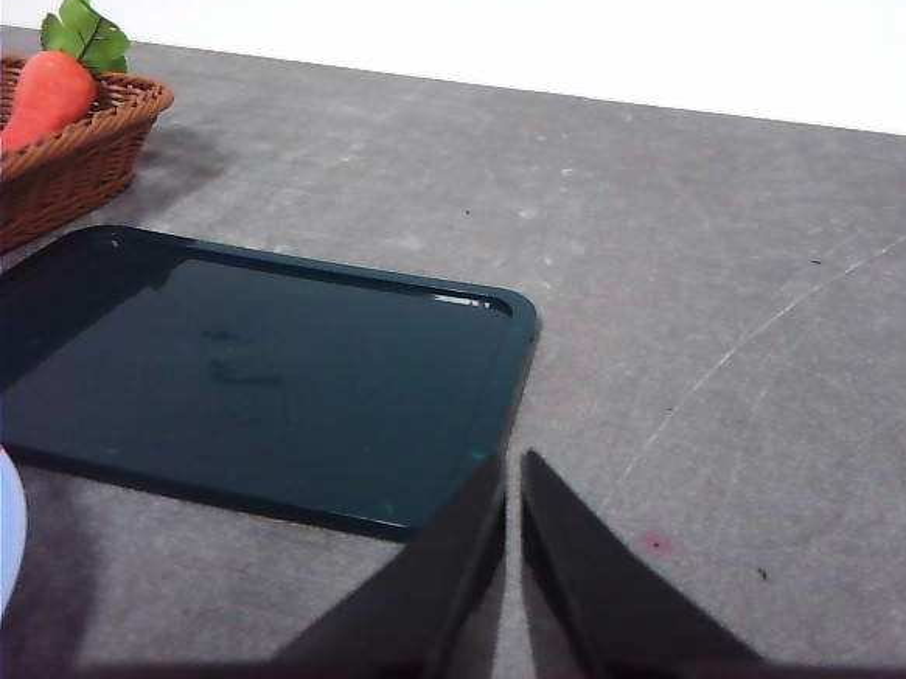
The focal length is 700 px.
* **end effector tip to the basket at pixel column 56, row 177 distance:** 38 cm
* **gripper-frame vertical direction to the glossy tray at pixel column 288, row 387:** down
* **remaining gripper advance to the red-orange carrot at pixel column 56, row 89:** 34 cm
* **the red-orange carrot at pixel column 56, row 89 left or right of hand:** left
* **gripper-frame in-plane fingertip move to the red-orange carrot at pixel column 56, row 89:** 27 cm to the left, then 4 cm up
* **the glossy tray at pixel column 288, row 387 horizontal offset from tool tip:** 10 cm to the left
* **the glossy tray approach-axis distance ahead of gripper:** 17 cm
